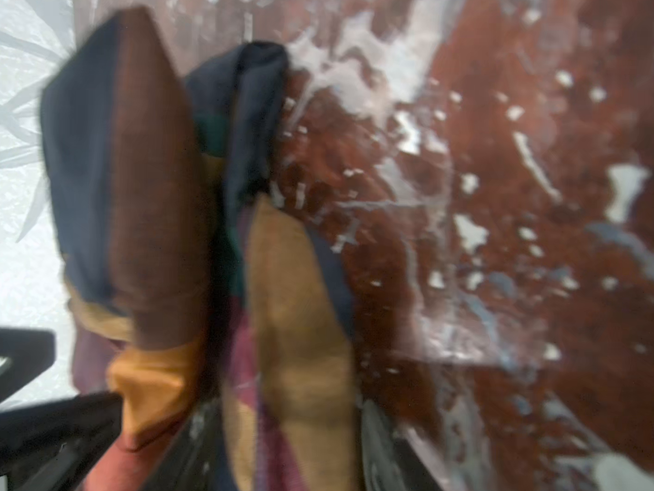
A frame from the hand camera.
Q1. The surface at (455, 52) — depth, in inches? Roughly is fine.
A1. 3 inches

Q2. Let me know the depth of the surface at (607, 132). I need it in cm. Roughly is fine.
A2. 7 centimeters

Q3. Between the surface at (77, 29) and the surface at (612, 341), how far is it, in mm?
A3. 748 millimeters

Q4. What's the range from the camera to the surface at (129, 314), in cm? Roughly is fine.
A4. 10 centimeters

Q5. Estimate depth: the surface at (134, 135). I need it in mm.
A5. 88 millimeters

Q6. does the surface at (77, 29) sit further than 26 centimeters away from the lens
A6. Yes

